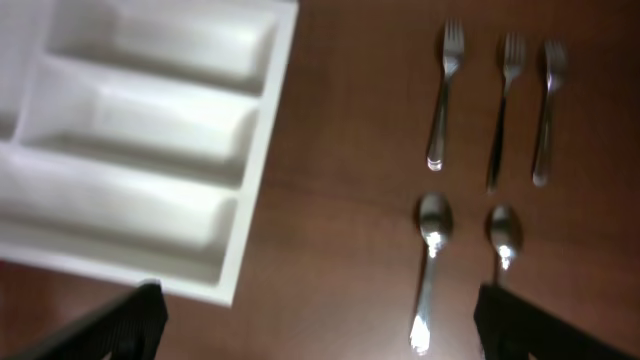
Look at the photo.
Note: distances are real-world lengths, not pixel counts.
<question>How distant is the point at 556,267 from the point at 399,298? Roughly is fine.</question>
<answer>200 millimeters.</answer>
<question>which one closer to camera, the point at 154,342 or the point at 126,248?</question>
<answer>The point at 154,342.</answer>
<question>Estimate depth: the point at 392,169. Roughly is fine.</question>
<answer>398 millimeters.</answer>
<question>Find the depth of the point at 87,81. Roughly is fine.</question>
<answer>385 millimeters.</answer>
<question>How far is the point at 87,81 away from the point at 154,342? Roughly is fine.</question>
<answer>408 millimeters.</answer>
<question>depth of the point at 247,265
Roughly is fine.</question>
<answer>384 millimeters.</answer>
